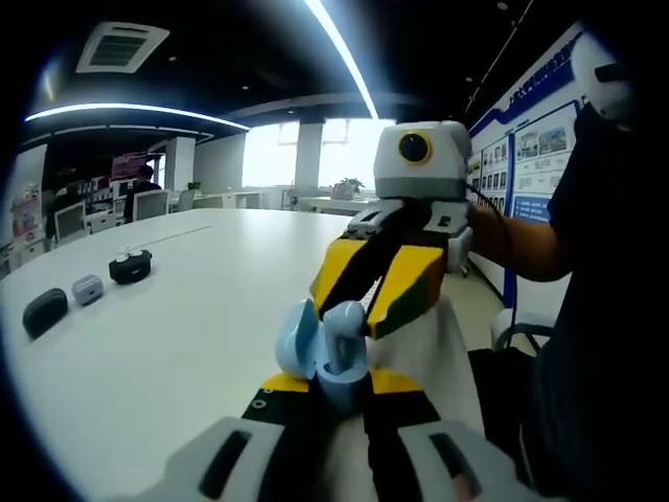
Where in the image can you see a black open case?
[130, 265]

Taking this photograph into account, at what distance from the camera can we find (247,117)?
416.6 centimetres

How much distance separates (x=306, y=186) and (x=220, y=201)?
212.2 cm

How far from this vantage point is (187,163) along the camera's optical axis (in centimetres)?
476.5

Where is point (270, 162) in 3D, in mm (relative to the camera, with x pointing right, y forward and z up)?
(-1767, 4967, 2596)

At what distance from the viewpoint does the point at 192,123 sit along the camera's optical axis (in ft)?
12.240

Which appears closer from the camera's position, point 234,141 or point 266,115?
point 266,115

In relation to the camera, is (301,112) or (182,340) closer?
(182,340)

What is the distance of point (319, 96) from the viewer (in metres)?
3.368

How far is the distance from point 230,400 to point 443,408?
0.121 metres

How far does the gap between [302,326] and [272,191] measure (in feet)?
17.897

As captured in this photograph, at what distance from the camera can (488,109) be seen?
6.879 feet

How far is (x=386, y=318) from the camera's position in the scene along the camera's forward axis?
0.077 meters

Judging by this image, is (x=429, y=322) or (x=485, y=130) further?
(x=485, y=130)

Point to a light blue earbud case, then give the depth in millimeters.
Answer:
[337,379], 81 millimeters

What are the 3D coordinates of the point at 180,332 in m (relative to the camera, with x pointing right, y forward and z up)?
(-0.128, 0.137, -0.054)

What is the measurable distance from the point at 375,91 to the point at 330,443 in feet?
14.223

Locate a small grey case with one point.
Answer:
[86, 288]

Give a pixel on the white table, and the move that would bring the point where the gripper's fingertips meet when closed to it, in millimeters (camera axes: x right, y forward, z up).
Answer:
(178, 335), offset (-125, 9, -5)

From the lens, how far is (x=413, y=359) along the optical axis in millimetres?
141

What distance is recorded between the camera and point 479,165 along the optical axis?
2.849m
